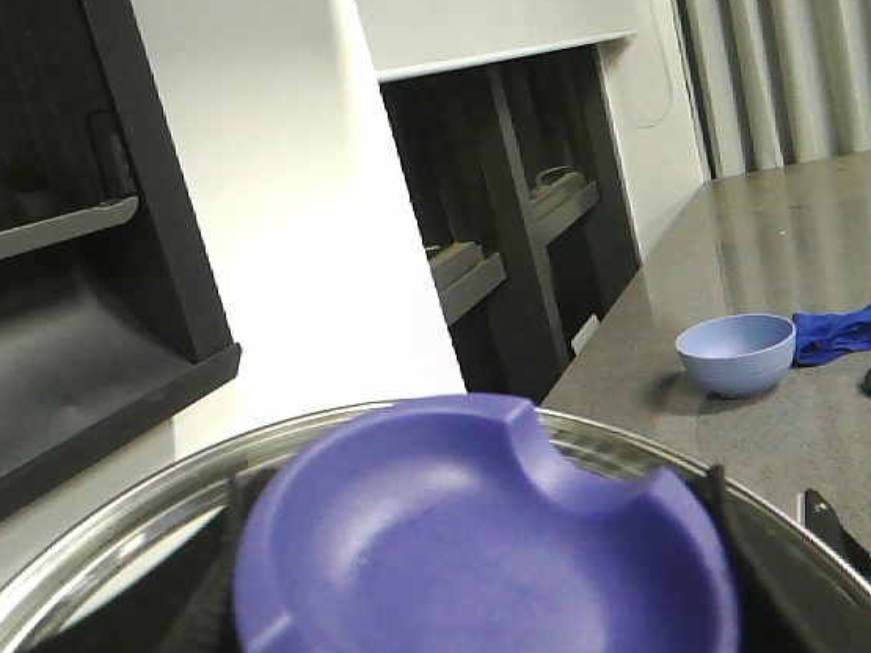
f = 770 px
Operator: If you faced the camera, which of your ears, left or right, would be farther from the light blue cup?
Robot: Right.
Operator: If the camera turned toward the light blue cup and badly overshot, from which edge of the view would the light blue cup leave, right or left?
Robot: Left.
